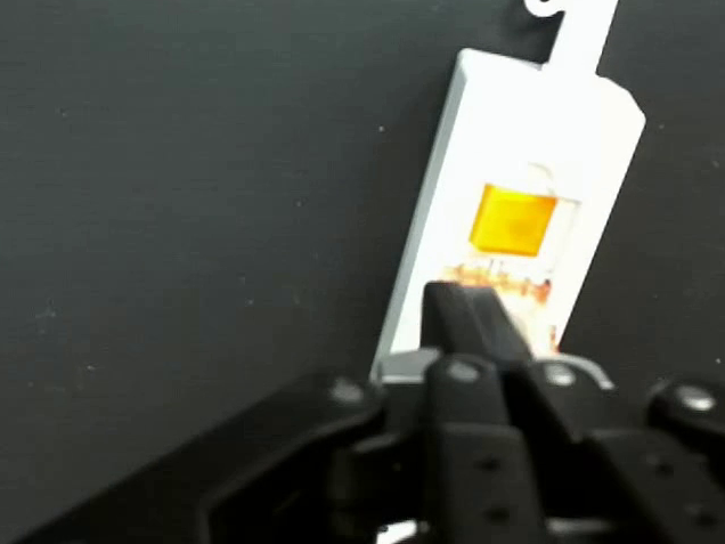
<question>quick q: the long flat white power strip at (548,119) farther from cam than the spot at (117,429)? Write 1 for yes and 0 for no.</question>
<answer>0</answer>
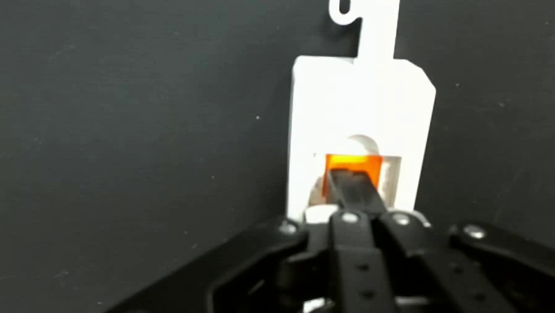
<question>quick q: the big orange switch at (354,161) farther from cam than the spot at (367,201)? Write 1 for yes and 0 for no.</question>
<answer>1</answer>
